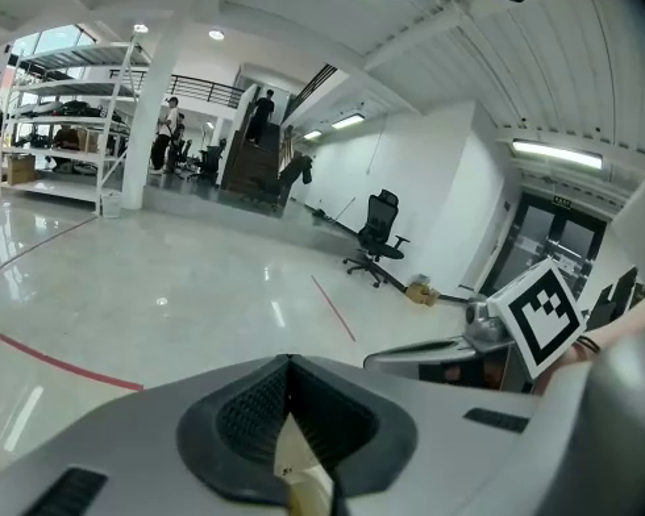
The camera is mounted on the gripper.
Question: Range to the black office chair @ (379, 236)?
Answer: Estimated at 275 cm.

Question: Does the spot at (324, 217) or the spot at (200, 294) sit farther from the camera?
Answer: The spot at (324, 217) is more distant.

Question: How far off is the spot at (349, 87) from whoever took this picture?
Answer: I'd say 266 cm.

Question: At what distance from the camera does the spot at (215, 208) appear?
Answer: Around 228 cm.

